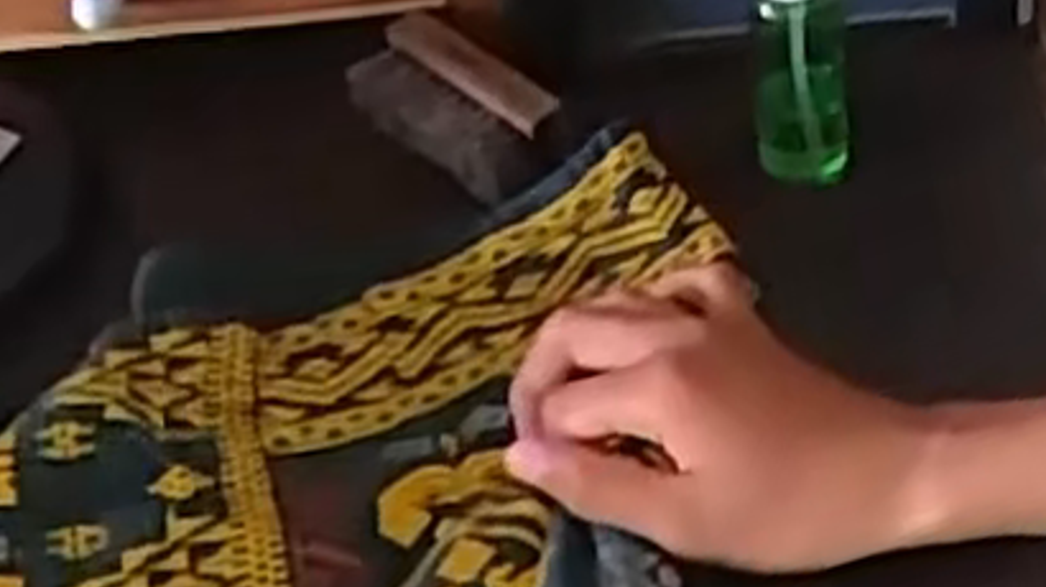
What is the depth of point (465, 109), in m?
0.718
